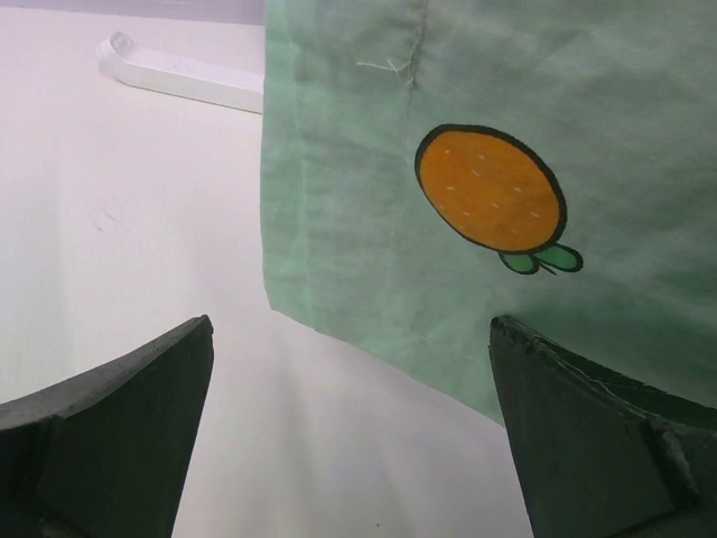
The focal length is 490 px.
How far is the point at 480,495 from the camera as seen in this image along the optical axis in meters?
0.232

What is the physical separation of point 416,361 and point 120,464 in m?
0.107

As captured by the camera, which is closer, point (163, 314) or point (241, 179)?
point (163, 314)

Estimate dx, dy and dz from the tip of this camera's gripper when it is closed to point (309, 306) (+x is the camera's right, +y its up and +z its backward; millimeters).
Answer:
(-16, 3, -35)

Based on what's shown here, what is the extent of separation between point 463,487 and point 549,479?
0.466 ft

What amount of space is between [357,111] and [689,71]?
73mm

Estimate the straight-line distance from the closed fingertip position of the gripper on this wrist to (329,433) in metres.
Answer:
0.107

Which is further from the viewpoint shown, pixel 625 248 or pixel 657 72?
pixel 625 248

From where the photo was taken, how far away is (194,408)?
13.1 cm

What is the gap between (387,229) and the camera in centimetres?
14.7

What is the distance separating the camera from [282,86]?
136 mm

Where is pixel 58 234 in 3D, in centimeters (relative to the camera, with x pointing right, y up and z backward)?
(-17.3, 2.0, -27.7)

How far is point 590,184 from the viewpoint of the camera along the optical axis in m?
0.103

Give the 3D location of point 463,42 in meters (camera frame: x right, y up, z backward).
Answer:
(0.022, 0.048, -0.102)

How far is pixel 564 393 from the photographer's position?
97 mm

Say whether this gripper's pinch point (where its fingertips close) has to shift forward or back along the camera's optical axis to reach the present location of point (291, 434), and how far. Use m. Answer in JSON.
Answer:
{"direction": "forward", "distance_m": 0.081}

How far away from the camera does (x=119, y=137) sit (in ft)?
1.127

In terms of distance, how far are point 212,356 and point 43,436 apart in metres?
0.079

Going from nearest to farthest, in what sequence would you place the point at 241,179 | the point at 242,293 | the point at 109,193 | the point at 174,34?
the point at 242,293 → the point at 109,193 → the point at 241,179 → the point at 174,34

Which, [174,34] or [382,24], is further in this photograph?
[174,34]

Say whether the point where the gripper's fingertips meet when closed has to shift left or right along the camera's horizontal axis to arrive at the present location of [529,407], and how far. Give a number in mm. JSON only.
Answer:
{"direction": "right", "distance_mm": 43}

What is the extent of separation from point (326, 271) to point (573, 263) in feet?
0.267

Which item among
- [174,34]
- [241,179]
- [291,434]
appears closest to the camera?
[291,434]

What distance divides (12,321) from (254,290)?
120 millimetres

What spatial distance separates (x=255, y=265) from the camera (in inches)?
11.59

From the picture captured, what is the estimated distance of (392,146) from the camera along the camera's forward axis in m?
0.129

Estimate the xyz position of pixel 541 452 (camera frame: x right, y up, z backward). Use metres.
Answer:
(0.041, -0.041, -0.109)
